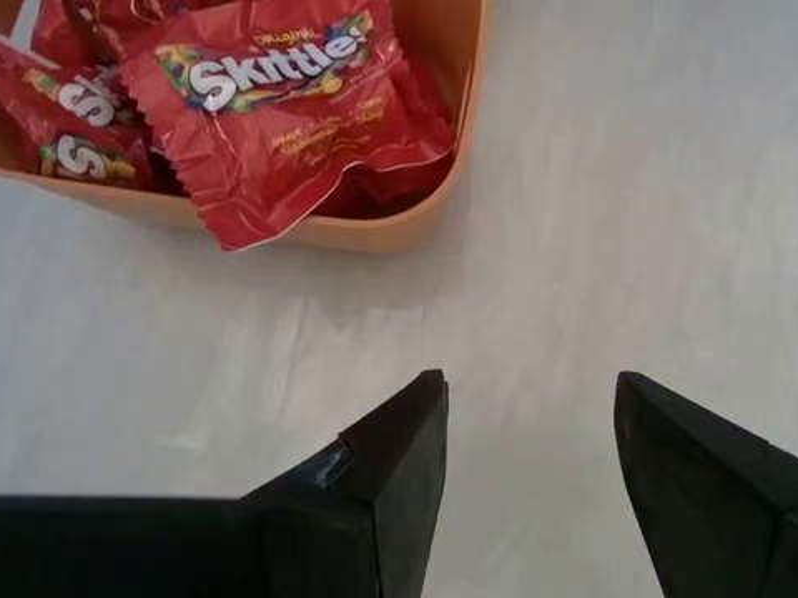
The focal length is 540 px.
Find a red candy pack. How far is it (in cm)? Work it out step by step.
Pixel: (78, 123)
Edges: (15, 118), (96, 70)
Apparent span = sqrt((96 - 15)^2 + (118 - 70)^2) = 94 px
Physical span: about 2.8 cm
Distance from the camera = focal length * physical span / apparent span = 540 * 2.8 / 94 = 16.1 cm
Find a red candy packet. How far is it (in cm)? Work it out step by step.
Pixel: (263, 80)
Edges: (170, 157), (396, 45)
Apparent span = sqrt((396 - 170)^2 + (157 - 45)^2) = 252 px
Physical span: about 7.3 cm
Distance from the camera = focal length * physical span / apparent span = 540 * 7.3 / 252 = 15.6 cm
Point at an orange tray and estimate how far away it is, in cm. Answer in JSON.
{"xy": [448, 39], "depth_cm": 19.6}
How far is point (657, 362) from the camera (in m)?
0.21
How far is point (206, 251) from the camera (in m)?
0.21
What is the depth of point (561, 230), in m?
0.22
